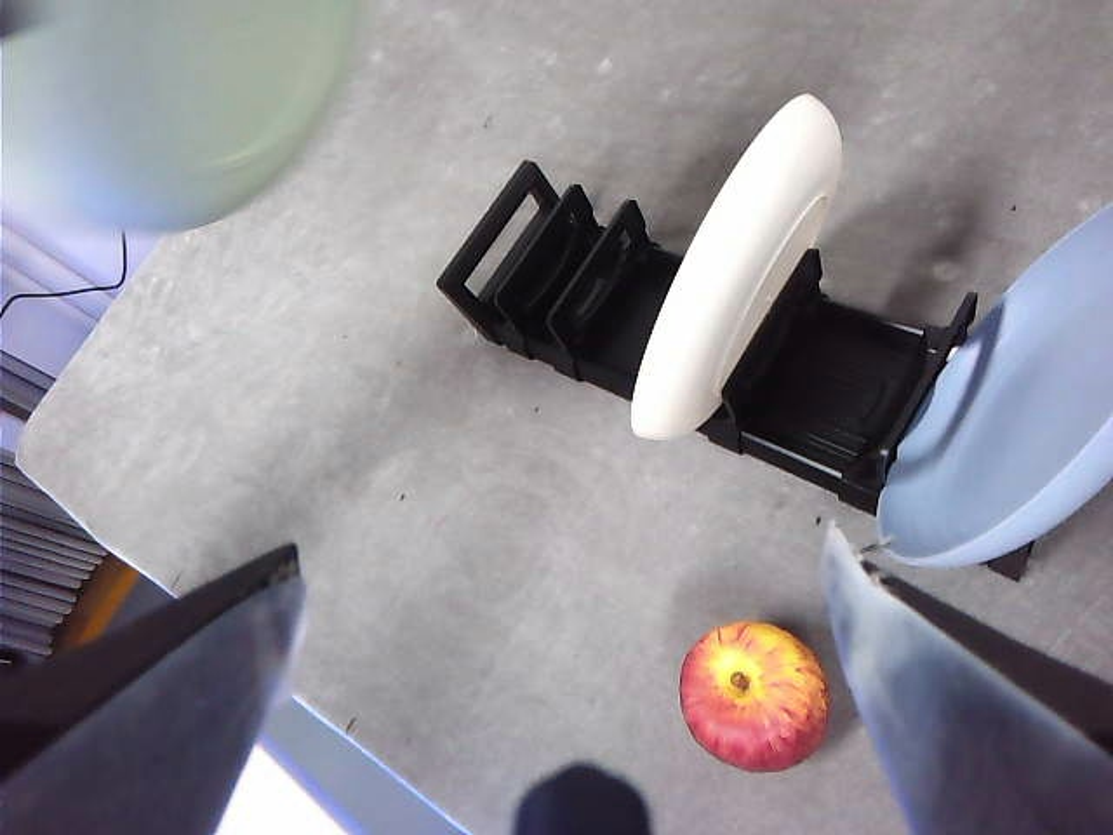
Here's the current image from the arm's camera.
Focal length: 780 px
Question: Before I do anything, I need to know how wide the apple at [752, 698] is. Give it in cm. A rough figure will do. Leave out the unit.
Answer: 7

